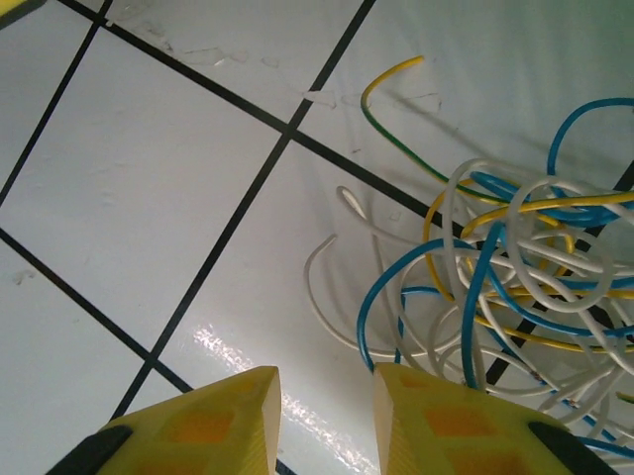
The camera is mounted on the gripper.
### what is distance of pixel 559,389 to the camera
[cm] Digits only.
11.5

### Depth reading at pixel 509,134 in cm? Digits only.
12.3

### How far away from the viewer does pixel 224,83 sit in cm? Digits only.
14.7

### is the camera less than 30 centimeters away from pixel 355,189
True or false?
true

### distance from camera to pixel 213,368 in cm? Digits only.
14.2

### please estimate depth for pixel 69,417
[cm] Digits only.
15.5

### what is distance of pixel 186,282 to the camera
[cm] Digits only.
14.6

